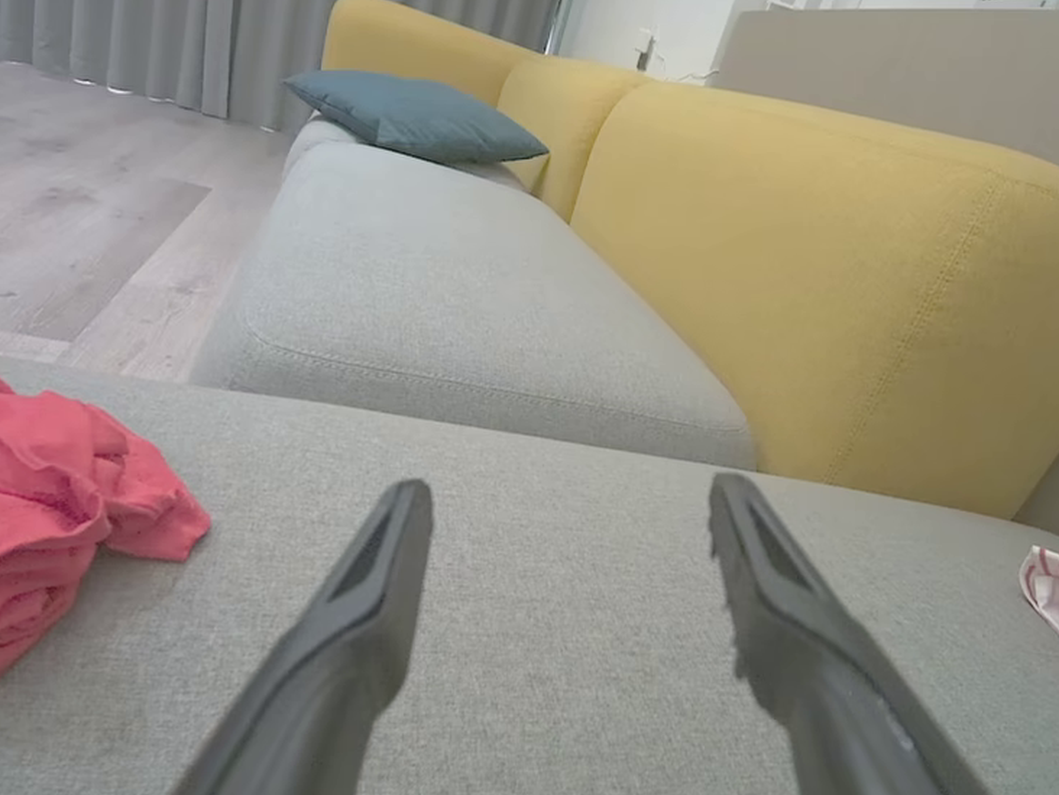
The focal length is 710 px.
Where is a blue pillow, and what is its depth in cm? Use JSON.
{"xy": [413, 118], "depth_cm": 156.8}
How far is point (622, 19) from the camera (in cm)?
249.8
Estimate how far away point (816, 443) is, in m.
0.763
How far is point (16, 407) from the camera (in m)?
0.250
